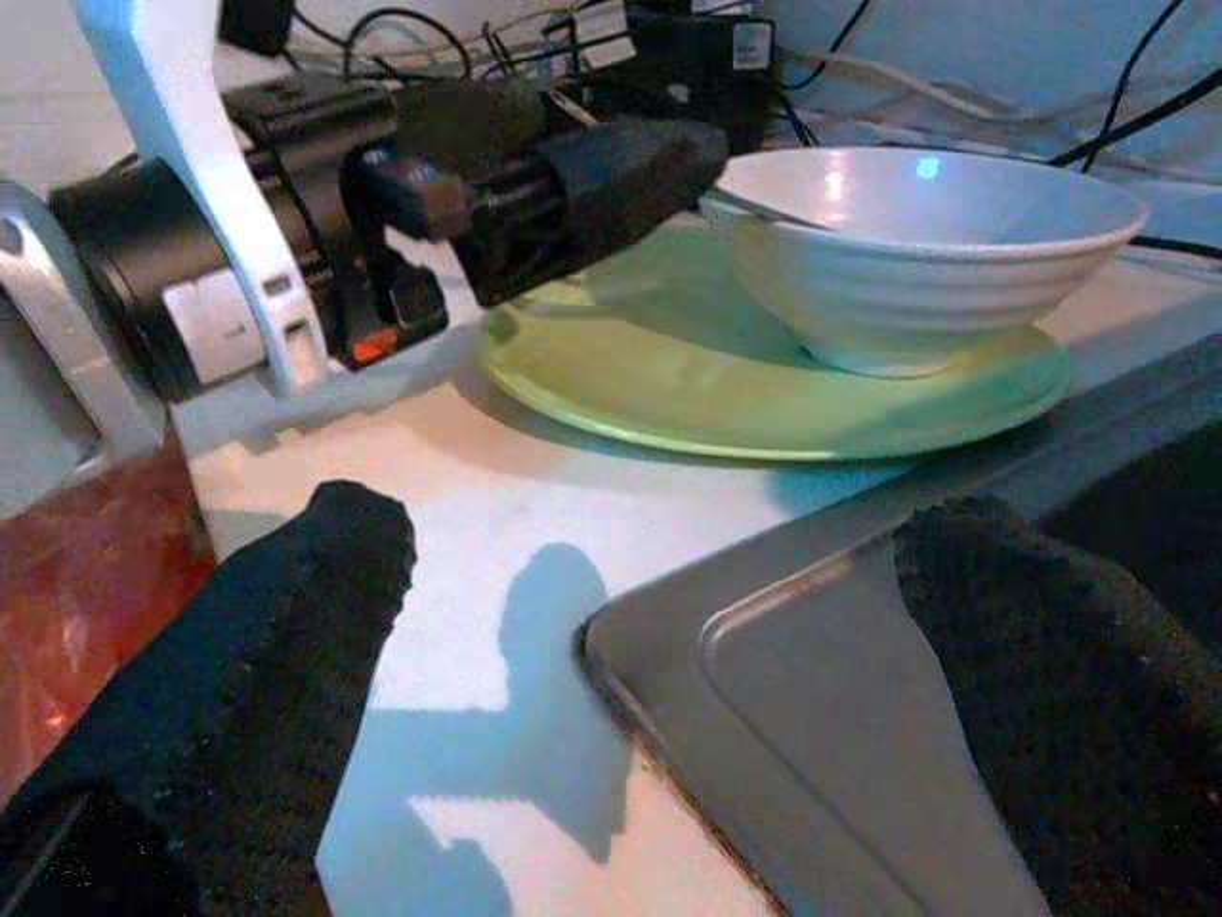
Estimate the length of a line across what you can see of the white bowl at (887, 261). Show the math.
Actual span ≈ 11.6 cm
Edges: (732, 261), (1104, 261)
Span in the image = 1104 - 732 = 372 px
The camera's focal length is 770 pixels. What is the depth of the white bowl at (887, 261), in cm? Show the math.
Depth = focal length · actual span / span in the image = 770 · 11.6 / 372 = 24.0 cm
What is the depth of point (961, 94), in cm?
52.9
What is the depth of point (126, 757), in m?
0.056
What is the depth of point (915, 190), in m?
0.332
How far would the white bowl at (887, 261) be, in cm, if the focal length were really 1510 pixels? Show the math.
Depth = focal length · actual span / span in the image = 1510 · 11.6 / 372 = 47.1 cm
